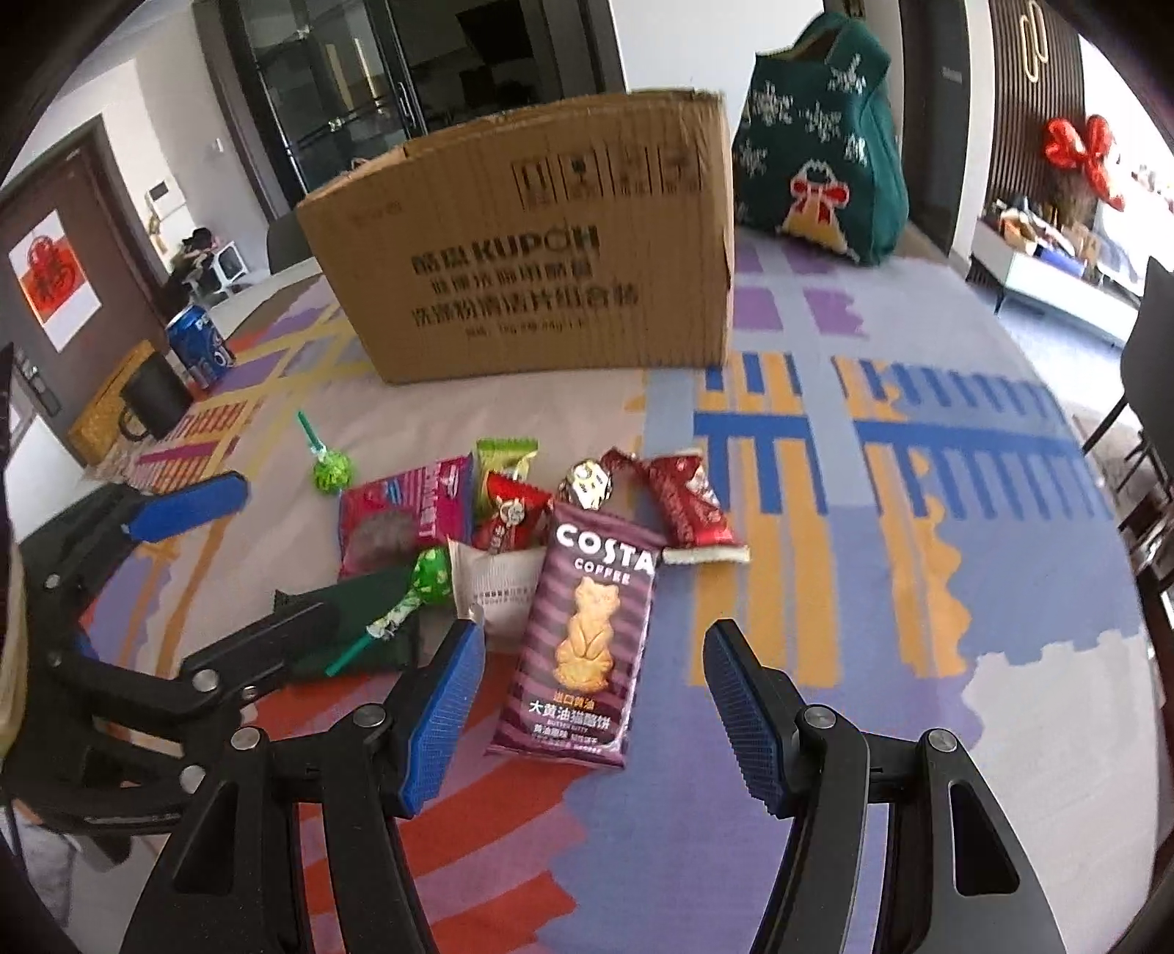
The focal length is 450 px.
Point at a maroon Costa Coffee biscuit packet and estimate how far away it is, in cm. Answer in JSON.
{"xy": [569, 704], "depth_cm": 12.9}
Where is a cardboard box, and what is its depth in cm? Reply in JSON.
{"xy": [569, 233], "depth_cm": 17.8}
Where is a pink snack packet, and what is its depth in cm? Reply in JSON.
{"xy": [401, 514], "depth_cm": 19.3}
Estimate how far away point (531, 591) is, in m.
0.150
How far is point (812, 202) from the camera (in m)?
0.265
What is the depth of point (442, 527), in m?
0.187
